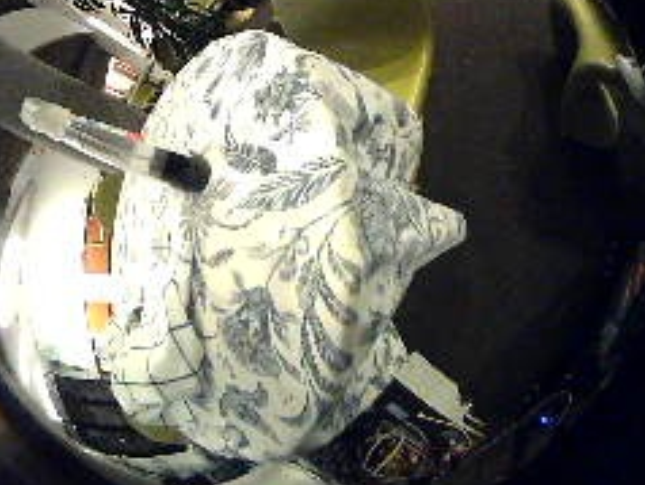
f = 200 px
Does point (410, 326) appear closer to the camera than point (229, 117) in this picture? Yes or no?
no
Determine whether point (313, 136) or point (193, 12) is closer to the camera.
point (313, 136)
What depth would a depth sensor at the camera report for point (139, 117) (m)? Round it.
1.03 metres
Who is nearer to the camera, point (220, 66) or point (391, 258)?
point (391, 258)
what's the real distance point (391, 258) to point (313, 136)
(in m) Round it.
0.12 metres
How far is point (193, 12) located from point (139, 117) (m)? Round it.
0.97 metres
